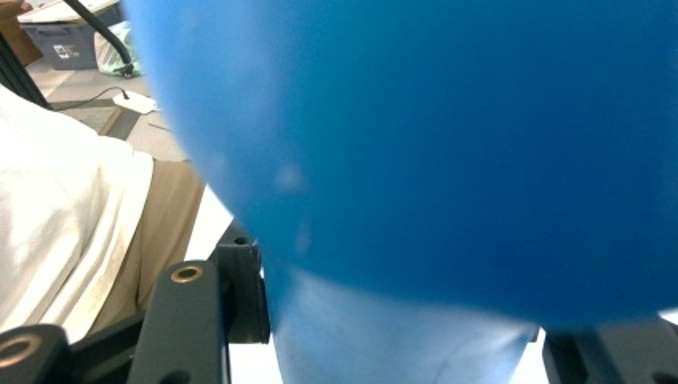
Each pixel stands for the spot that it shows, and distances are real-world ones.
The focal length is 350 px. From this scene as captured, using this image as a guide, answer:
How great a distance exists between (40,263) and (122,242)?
6.2 centimetres

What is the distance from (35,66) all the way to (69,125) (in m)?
2.076

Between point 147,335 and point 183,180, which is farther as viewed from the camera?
point 183,180

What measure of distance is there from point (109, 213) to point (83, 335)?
3.72 inches

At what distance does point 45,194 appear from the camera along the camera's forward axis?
23.2 centimetres

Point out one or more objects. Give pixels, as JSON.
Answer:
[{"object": "blue bottle", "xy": [446, 159]}]

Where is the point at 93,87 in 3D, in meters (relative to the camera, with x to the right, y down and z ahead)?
(-1.143, -0.486, 1.610)

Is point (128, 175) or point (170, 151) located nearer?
point (128, 175)

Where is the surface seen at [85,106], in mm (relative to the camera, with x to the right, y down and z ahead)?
(-1083, -363, 1477)

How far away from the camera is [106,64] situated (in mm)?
1671

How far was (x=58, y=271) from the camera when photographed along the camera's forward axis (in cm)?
23.2

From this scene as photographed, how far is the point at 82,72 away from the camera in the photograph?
1.731 metres

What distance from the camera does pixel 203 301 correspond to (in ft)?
0.221

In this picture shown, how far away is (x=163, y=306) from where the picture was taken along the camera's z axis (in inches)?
2.59

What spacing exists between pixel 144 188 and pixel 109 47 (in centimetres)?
173.7

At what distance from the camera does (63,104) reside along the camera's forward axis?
1.488 metres

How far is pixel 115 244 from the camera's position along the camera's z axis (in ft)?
0.912

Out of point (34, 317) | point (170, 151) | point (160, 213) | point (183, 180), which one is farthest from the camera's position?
point (170, 151)
